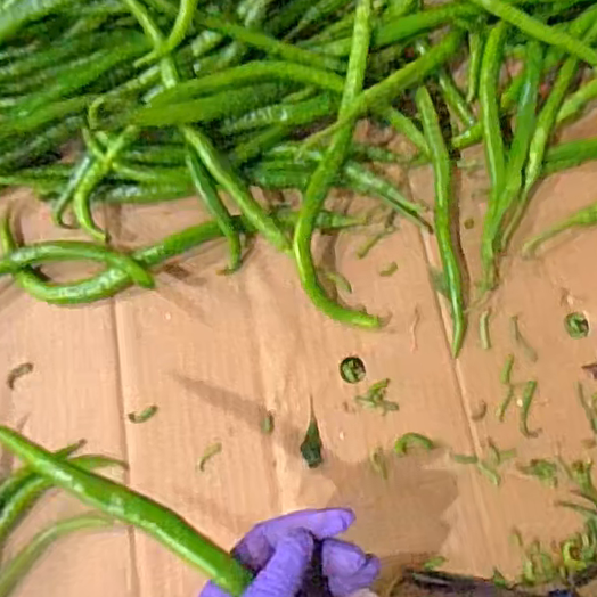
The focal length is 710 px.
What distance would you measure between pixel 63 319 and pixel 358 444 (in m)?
0.228

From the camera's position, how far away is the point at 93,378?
51.0 centimetres

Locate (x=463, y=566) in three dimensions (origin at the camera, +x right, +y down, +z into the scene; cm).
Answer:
(10.4, 16.9, 44.4)

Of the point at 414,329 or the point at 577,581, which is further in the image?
the point at 414,329

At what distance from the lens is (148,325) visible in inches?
20.38

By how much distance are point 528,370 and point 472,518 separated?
0.108 m

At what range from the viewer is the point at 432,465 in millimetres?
467

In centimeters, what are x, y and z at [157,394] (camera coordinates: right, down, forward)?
(-9.6, 6.6, 50.2)

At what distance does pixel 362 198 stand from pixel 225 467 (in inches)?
8.56

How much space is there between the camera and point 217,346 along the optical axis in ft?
1.677

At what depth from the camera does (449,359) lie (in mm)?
489

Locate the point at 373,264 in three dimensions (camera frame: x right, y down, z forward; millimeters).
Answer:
(55, -25, 516)

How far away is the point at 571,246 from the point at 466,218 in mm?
80

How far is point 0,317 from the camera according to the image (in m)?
0.529

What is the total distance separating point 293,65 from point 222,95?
0.055 m

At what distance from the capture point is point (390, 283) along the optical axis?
509 mm

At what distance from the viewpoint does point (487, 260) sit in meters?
0.483

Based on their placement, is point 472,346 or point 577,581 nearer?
point 577,581

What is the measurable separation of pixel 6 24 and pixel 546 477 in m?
0.488

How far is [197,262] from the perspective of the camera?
0.529 metres
